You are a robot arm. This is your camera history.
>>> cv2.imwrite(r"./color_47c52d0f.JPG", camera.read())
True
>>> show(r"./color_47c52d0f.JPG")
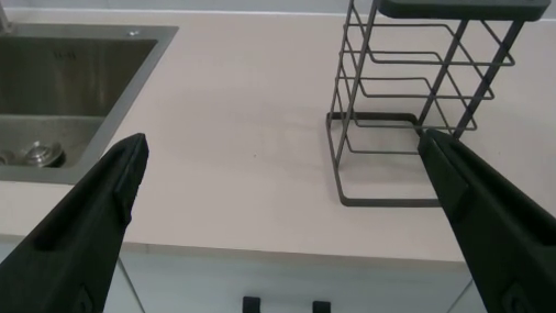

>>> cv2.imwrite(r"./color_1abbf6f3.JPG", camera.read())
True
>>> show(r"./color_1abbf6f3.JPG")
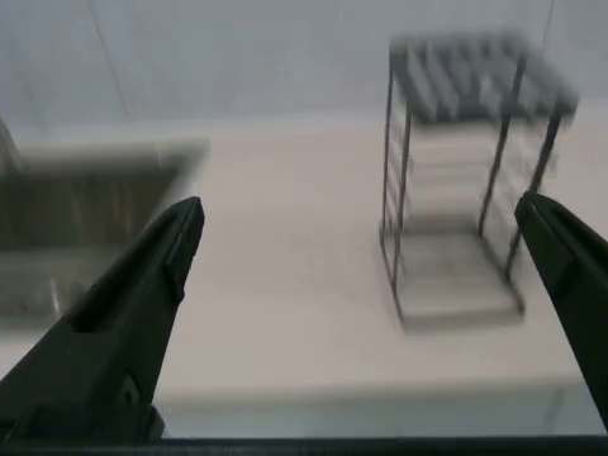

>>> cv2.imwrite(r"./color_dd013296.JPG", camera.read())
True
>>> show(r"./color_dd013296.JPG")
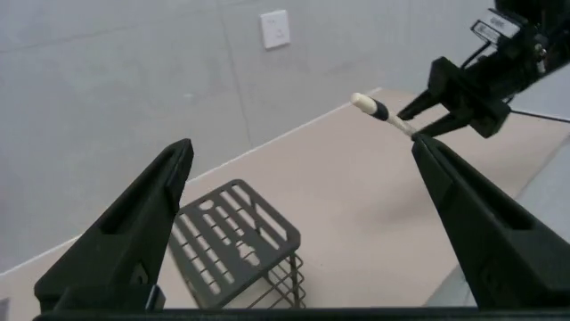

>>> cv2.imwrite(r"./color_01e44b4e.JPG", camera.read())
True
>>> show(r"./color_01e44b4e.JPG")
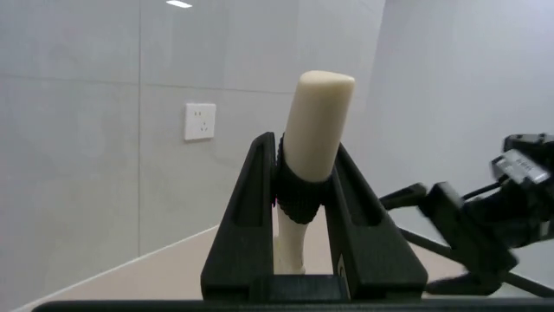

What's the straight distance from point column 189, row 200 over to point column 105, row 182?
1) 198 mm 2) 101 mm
1)
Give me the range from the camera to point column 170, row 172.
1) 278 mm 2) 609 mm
2)
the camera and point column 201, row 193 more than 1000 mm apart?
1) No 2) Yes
1)
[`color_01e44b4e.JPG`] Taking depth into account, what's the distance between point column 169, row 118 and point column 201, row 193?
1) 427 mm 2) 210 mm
2)
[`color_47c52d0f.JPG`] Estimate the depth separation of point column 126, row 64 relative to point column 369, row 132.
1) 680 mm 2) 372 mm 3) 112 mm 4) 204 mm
4)
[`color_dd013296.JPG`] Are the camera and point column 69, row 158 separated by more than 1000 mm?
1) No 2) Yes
1)
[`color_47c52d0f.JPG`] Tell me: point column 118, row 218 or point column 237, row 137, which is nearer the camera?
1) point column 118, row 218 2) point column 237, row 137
1)
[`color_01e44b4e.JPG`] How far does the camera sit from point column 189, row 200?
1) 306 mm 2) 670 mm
2)
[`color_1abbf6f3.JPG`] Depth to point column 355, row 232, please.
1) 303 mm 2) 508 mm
2)
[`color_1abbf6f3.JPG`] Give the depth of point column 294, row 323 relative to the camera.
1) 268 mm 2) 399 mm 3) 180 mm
2)
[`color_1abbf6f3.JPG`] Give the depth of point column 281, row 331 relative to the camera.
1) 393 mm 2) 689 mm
1)
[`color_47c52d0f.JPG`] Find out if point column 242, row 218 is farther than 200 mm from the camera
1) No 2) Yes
2)
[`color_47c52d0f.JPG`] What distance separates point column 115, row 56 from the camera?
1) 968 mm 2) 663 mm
2)
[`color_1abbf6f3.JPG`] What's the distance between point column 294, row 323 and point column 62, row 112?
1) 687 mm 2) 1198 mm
1)
